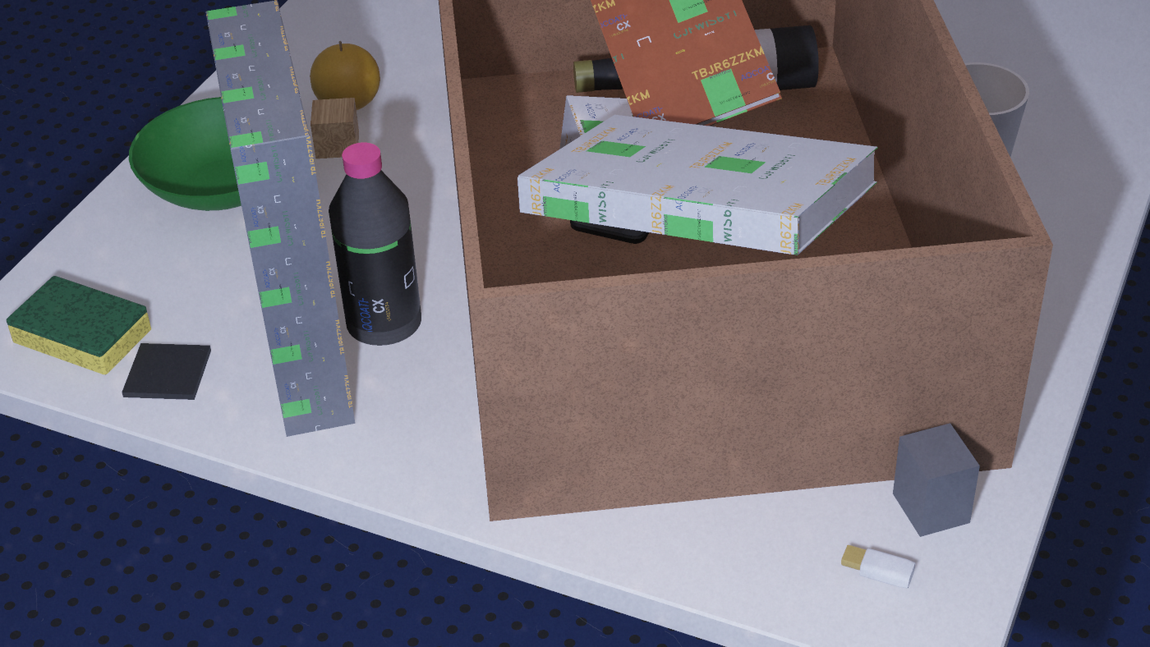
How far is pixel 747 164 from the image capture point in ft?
4.42

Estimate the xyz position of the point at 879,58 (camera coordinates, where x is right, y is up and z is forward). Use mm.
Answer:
(274, 239, 1630)

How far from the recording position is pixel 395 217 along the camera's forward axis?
1436 mm

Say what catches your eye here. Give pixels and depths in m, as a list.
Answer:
- tile (167, 371): 1.485 m
- block (935, 479): 1.295 m

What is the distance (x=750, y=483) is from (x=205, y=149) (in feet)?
2.16

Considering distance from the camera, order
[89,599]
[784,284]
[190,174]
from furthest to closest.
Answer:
[89,599] → [190,174] → [784,284]

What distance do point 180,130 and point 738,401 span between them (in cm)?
67.7

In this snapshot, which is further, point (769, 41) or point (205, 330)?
point (769, 41)

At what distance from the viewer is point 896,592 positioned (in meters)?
1.29

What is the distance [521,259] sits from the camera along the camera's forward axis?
158.3 cm

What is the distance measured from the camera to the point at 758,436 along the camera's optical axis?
4.360 feet

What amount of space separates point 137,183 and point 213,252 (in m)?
0.14

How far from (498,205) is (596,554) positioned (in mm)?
425

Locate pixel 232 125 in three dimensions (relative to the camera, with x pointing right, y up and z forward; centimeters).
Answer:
(-23.9, 13.9, 126.5)

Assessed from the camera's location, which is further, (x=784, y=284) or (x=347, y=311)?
(x=347, y=311)

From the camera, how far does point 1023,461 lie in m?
1.39

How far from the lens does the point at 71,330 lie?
1495mm

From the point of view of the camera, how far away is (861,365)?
129.3cm
